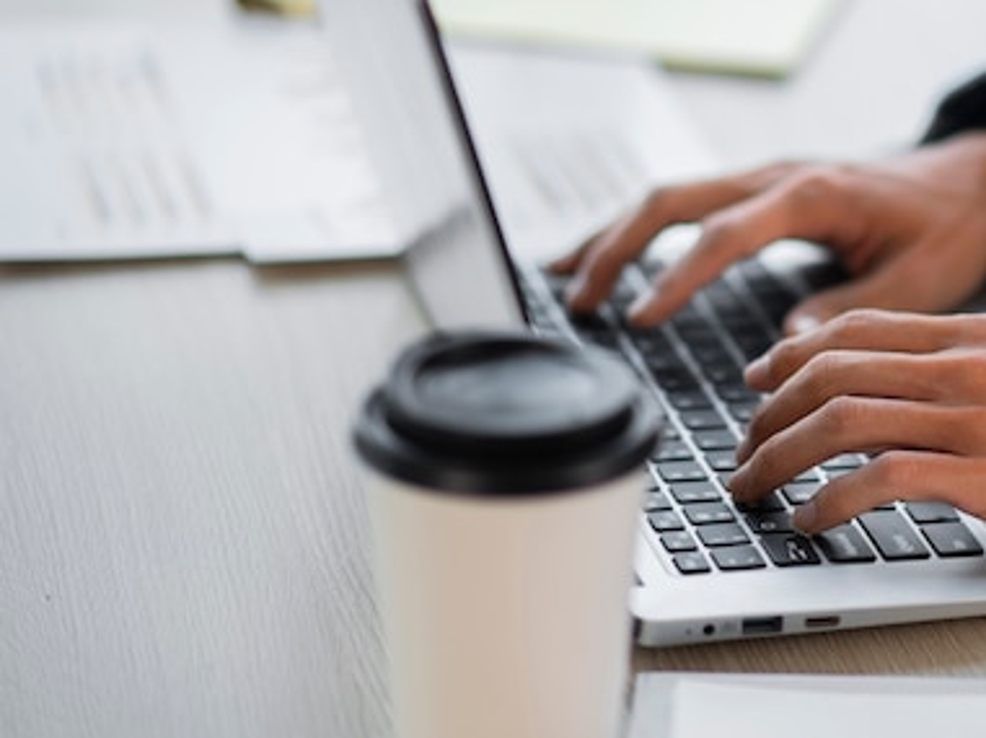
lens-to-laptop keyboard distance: 121 cm
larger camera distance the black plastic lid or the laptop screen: the laptop screen
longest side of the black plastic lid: 8 cm
